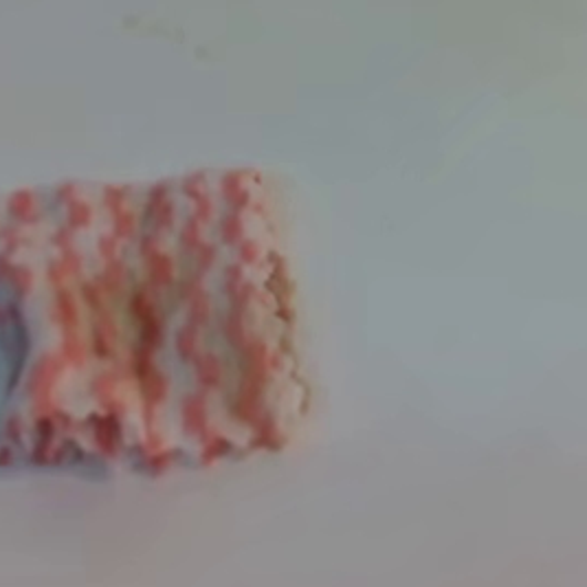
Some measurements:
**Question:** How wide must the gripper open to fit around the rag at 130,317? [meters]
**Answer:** About 0.076m.

